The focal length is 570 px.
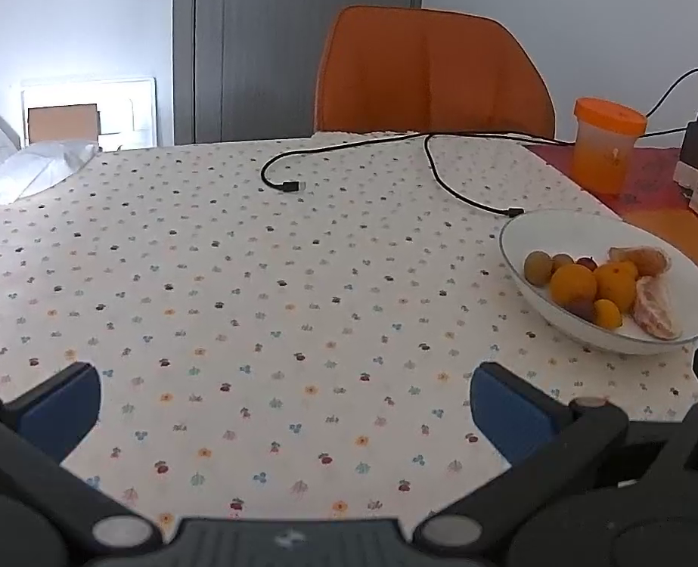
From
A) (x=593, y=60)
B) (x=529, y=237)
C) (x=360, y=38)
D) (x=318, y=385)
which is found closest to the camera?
(x=318, y=385)

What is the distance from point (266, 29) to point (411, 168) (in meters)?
1.32

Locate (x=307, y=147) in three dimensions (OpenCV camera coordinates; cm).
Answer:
(-5.2, -17.5, 70.6)

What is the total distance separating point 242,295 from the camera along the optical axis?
0.42 m

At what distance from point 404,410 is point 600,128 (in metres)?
0.50

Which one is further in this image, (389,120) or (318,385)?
(389,120)

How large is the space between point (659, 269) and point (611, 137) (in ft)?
0.87

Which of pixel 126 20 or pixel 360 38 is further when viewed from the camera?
pixel 126 20

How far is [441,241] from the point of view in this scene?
52.6 centimetres

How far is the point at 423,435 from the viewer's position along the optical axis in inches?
12.77

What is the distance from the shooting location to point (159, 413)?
313 mm

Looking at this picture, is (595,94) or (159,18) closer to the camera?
(595,94)

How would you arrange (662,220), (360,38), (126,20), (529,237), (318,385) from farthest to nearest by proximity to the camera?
1. (126,20)
2. (360,38)
3. (662,220)
4. (529,237)
5. (318,385)

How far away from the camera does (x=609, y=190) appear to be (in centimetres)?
68.4

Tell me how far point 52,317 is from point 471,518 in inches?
14.94

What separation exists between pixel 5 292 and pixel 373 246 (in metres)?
0.32

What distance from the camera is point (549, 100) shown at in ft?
3.22

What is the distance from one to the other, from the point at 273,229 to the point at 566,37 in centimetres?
113.0

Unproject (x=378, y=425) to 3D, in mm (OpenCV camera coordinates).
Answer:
(18, 84, 328)

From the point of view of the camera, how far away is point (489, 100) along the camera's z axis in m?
1.00

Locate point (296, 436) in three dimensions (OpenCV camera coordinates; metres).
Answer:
(-0.029, 0.088, 0.315)

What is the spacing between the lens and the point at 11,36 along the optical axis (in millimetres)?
1437

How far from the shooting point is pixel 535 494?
0.234 feet
